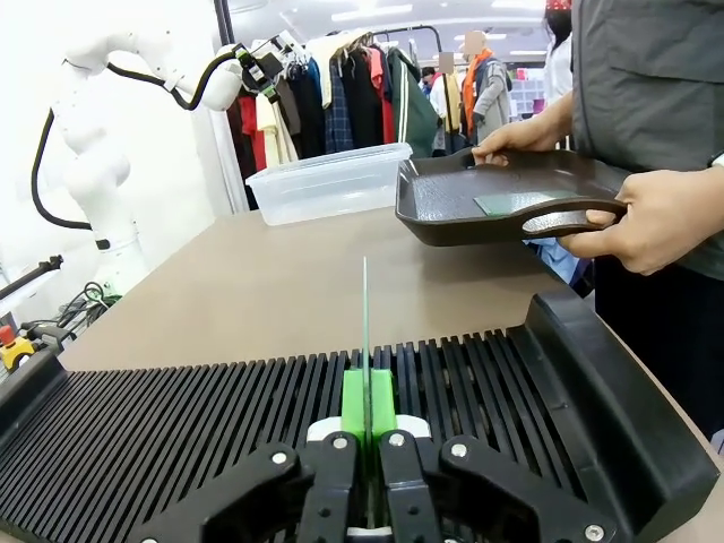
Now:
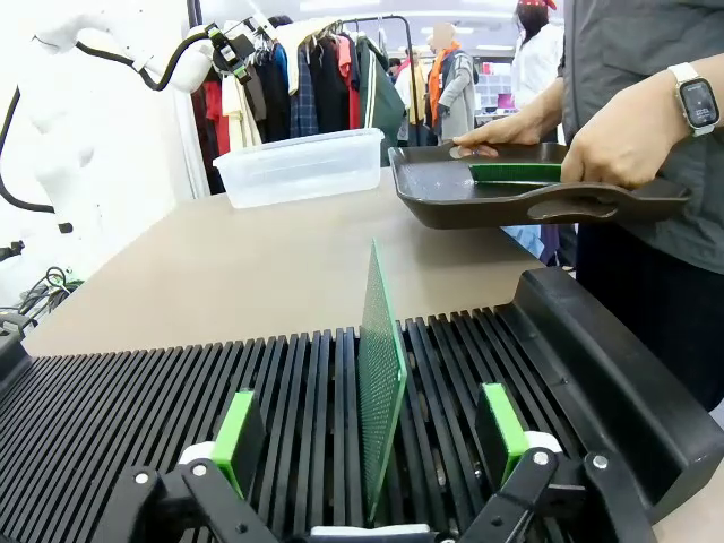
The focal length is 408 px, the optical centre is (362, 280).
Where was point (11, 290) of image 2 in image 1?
[51, 303]
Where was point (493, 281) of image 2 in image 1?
[511, 300]
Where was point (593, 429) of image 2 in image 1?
[586, 453]
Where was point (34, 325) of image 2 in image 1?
[72, 338]
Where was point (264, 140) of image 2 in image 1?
[299, 154]
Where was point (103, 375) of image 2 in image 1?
[134, 390]
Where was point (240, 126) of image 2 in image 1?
[275, 140]
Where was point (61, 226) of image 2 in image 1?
[99, 243]
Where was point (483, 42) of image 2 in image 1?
[516, 47]
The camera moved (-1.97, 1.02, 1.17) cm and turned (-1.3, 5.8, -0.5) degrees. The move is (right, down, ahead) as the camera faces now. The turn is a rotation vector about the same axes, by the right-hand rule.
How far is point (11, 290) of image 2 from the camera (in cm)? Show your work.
Match in image 1: (51, 303)
Lens distortion: too large to triangulate
Depth ≈ 89.0 cm
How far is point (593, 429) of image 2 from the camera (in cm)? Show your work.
Match in image 1: (586, 453)
Lens distortion: too large to triangulate
Depth ≈ 16.5 cm
